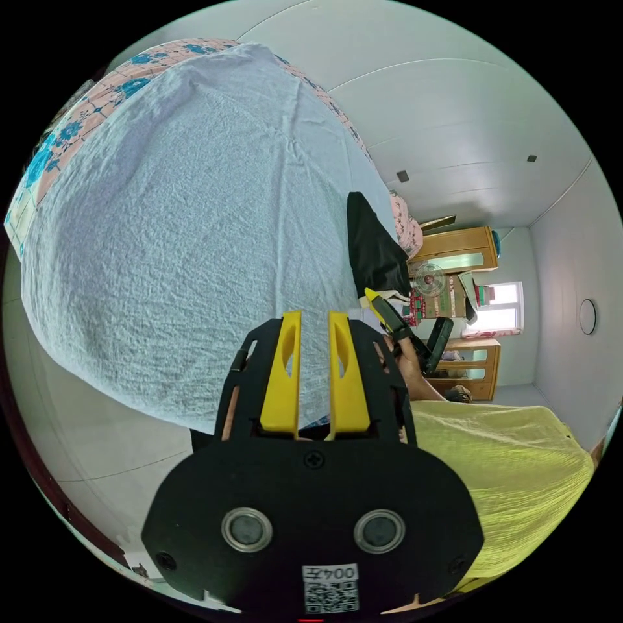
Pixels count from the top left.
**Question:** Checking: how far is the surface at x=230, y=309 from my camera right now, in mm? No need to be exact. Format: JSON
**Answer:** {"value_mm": 206}

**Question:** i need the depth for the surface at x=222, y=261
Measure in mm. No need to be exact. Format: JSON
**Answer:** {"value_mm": 199}

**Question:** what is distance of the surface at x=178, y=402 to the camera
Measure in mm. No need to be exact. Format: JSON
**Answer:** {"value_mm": 146}

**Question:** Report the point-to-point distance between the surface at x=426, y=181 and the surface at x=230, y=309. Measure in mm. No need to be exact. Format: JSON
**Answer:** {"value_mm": 2226}

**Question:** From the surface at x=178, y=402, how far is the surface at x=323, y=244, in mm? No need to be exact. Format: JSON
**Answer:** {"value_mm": 370}

